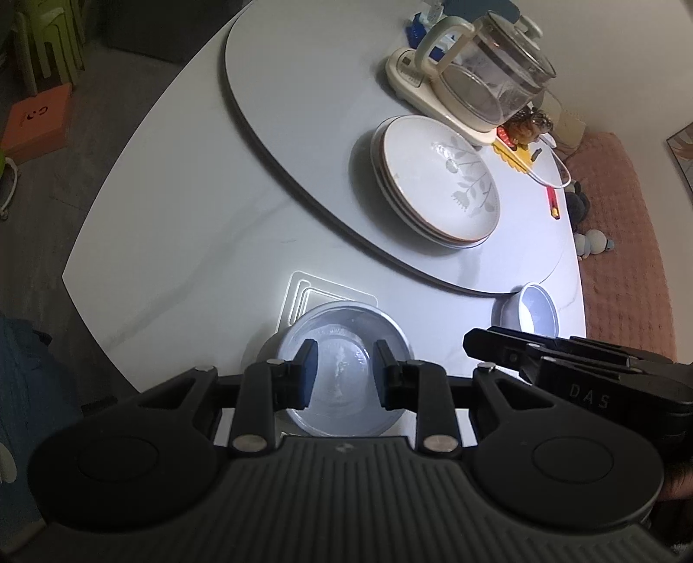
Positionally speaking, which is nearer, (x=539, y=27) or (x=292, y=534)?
(x=292, y=534)

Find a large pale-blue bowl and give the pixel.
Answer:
[341,381]

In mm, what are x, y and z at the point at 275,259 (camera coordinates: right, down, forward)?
(-74, -13, 336)

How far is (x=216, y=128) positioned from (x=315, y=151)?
130mm

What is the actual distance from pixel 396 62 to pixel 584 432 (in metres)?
0.571

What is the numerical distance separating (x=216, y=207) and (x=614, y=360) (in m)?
0.379

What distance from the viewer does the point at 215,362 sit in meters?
0.279

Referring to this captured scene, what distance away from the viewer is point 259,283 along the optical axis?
1.052 feet

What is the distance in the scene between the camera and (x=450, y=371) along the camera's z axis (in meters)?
0.379

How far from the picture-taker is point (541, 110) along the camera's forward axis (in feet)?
1.742

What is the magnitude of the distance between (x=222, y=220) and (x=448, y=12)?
1681 mm

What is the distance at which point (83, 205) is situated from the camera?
89.5 cm

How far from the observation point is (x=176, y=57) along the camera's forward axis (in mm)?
1178

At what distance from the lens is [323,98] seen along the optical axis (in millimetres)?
415

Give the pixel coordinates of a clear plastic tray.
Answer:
(302, 285)

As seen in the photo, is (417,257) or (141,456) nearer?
(141,456)

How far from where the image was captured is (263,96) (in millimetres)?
374

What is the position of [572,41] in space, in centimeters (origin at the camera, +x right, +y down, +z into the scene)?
(128.5, -130.6, 112.5)

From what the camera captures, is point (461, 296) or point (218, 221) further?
point (461, 296)

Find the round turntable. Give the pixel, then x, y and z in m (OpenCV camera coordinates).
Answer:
(302,108), at (-0.057, -0.218, 0.393)

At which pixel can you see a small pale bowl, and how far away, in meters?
(534, 309), 0.472 meters
